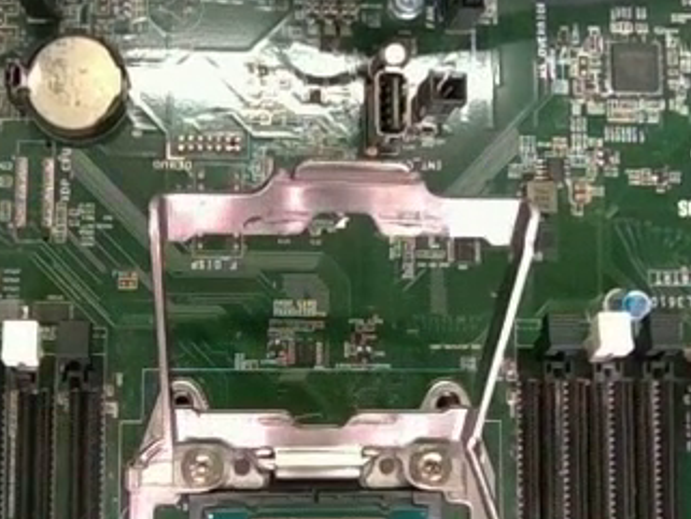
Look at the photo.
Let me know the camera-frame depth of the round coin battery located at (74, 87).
It's roughly 17.4cm from the lens.
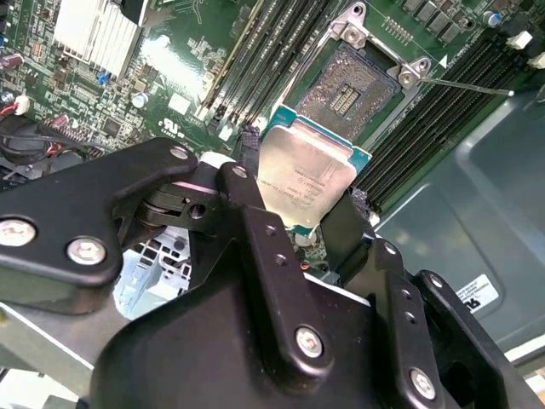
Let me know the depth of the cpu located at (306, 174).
It's roughly 14.4cm from the lens.
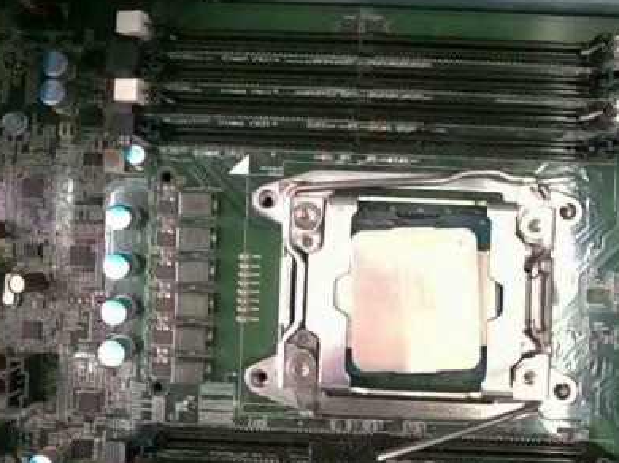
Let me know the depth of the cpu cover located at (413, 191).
It's roughly 19.5cm from the lens.
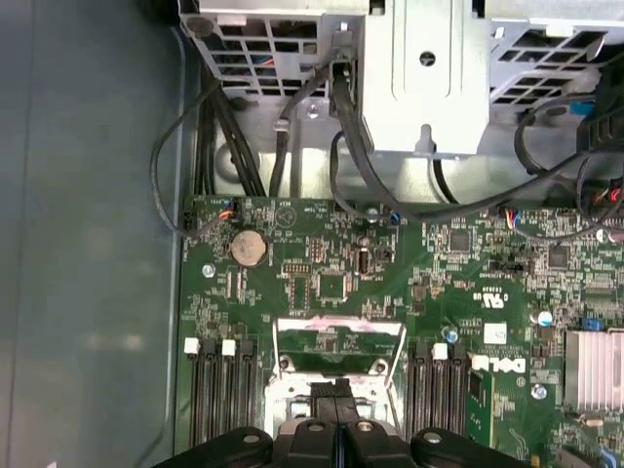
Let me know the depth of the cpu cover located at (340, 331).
It's roughly 22.5cm from the lens.
